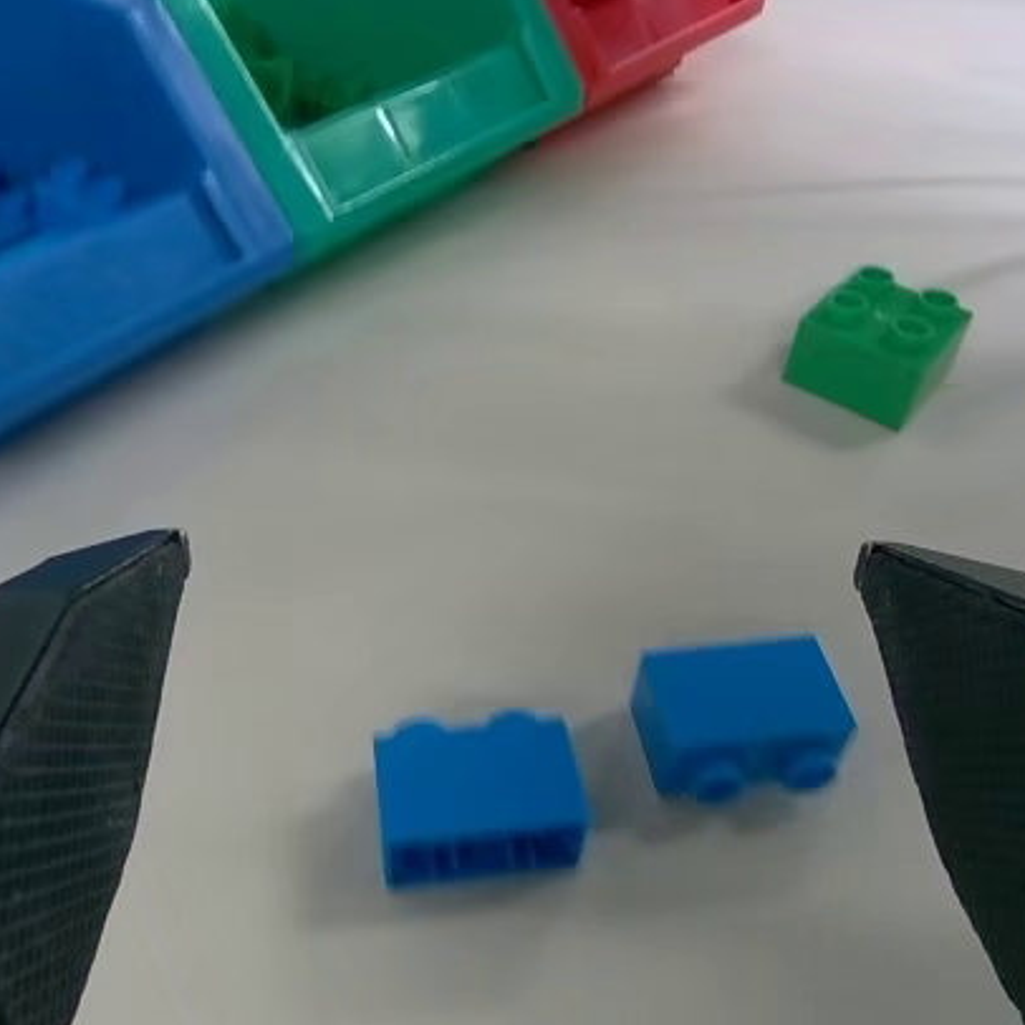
What's the blue block @ <480, 801>'s width? Tell me briefly. -> I'd put it at 3.1 cm.
For this image, determine the depth of the blue block @ <480, 801>. Tell me briefly. -> I'd say 15.0 cm.
